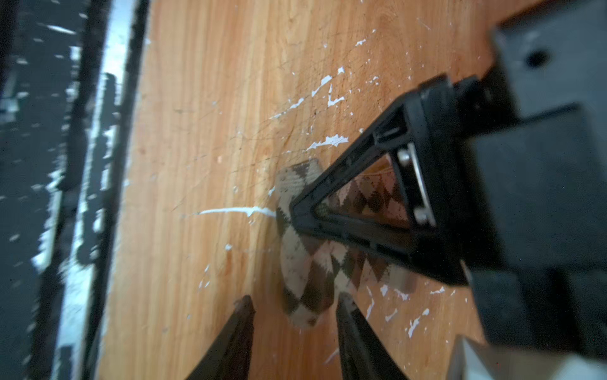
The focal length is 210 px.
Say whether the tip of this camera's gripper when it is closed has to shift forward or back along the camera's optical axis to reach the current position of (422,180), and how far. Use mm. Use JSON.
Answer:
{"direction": "back", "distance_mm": 19}

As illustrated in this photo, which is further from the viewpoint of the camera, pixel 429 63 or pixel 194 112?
pixel 429 63

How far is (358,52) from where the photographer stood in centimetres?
17.1

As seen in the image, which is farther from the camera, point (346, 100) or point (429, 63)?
point (429, 63)

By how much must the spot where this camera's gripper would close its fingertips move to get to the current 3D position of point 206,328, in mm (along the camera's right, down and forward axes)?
(-53, 31, 34)

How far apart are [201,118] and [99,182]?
0.060 m

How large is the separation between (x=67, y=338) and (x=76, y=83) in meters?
0.120

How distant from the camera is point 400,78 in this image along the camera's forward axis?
0.190m

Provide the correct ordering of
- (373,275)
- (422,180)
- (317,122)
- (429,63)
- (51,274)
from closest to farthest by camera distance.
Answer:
(422,180) < (51,274) < (317,122) < (373,275) < (429,63)

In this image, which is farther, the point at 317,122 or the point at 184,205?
the point at 317,122

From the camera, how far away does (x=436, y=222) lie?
75 mm

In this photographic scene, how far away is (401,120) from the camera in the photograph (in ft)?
0.264

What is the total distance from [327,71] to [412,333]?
0.232 m

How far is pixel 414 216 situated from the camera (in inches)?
3.24

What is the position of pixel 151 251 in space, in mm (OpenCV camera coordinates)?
(-80, 35, 117)

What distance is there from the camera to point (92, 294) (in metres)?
0.110

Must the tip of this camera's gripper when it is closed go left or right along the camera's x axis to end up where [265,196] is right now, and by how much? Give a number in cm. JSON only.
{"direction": "left", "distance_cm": 2.0}

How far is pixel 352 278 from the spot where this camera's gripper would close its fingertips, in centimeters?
9.1

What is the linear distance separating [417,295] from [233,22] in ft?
0.844

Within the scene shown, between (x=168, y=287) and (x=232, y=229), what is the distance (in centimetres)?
4.4

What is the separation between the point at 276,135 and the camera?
0.475 feet

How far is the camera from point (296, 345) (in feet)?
0.499

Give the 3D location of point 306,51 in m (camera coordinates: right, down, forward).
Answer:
(0.007, -0.089, 0.153)

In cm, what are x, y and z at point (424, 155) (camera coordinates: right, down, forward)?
(4.4, -0.9, 7.3)

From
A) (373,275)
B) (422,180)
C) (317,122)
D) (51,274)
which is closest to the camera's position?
(422,180)

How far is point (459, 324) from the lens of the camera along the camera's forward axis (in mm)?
230

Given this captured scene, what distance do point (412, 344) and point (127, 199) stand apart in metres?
0.255
